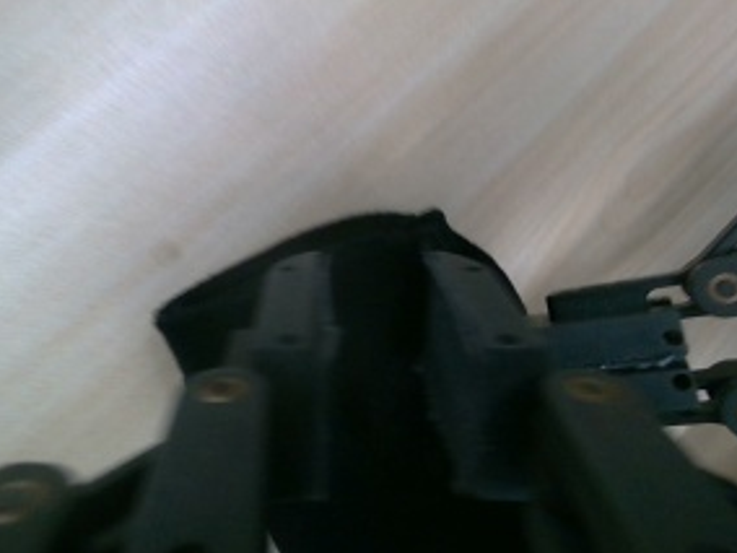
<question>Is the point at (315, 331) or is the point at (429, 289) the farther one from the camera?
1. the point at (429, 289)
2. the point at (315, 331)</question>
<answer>1.</answer>
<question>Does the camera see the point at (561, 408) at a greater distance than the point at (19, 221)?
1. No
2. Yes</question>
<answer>1.</answer>
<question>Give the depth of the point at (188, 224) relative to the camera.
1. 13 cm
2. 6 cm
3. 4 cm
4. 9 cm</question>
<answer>1.</answer>
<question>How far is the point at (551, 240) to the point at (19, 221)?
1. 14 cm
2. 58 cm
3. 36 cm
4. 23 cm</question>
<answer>1.</answer>
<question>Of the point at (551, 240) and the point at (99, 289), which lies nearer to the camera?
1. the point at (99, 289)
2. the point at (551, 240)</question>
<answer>1.</answer>
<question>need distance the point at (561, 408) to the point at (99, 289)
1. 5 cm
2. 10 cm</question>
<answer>2.</answer>
